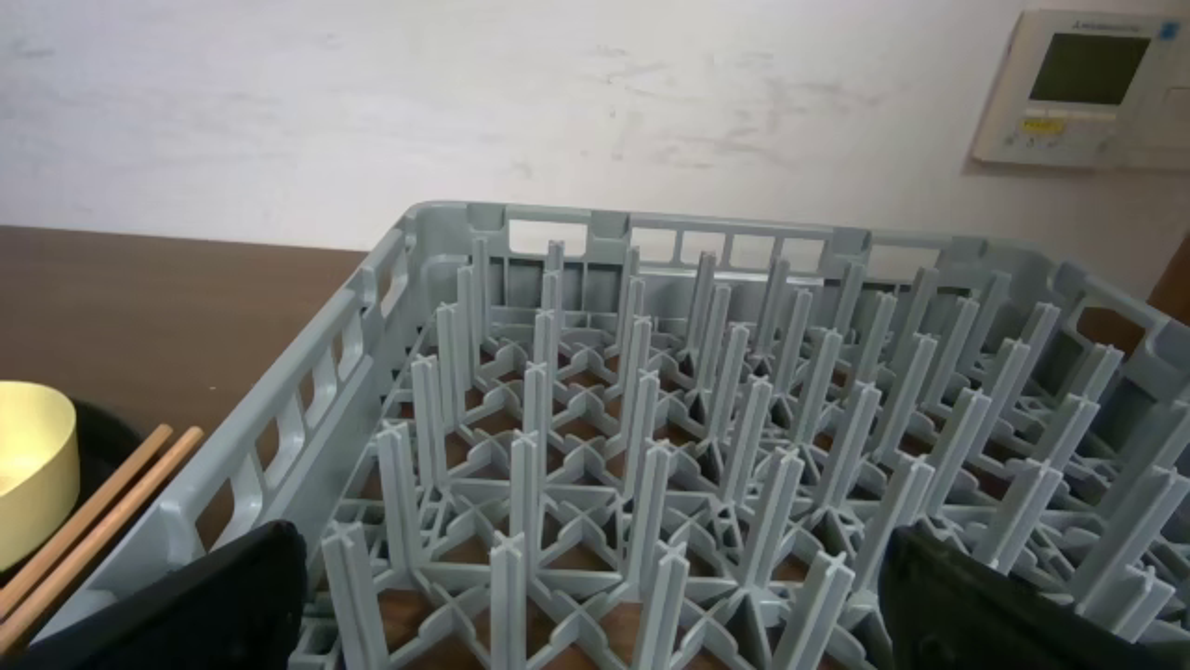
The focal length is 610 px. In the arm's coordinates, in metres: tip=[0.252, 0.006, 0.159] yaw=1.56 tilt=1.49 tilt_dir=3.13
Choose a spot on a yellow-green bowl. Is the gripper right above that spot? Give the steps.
Yellow-green bowl: pixel (30, 449)
Going straight down, the gripper lands: below the image
Error right in the image ≈ -0.291 m
Error up in the image ≈ 0.181 m
Image right, in the arm's axes = (cos(yaw), sin(yaw)) = (cos(1.56), sin(1.56)) = (0.011, 1.000)
Image up, in the arm's axes = (-sin(yaw), cos(yaw)) = (-1.000, 0.011)
Move = error right × image right + error up × image up = -0.291 × (0.011, 1.000) + 0.181 × (-1.000, 0.011) = (-0.184, -0.289) m
New position = tip + move = (0.252, 0.006) + (-0.184, -0.289) = (0.068, -0.283) m
Distance to move = √((-0.184)² + (-0.289)²) = 0.343 m
Lined up (within 0.02 m)? 0.343 ≥ 0.02, so no
